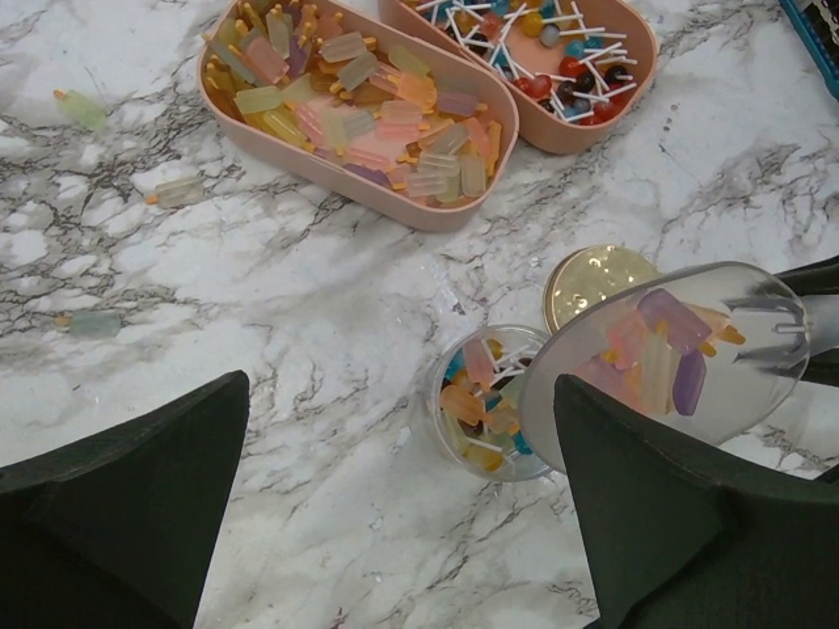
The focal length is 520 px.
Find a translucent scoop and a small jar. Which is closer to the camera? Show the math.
Translucent scoop: at (700, 347), depth ≈ 18.5 cm
Small jar: at (488, 446), depth ≈ 29.8 cm
Depths: 18.5 < 29.8
Closer: translucent scoop
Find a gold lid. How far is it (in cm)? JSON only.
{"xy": [593, 274], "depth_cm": 33.8}
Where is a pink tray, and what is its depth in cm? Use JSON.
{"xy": [283, 156], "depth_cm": 31.2}
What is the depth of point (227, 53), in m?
0.306
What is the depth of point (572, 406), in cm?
13.1
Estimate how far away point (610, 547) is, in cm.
10.6
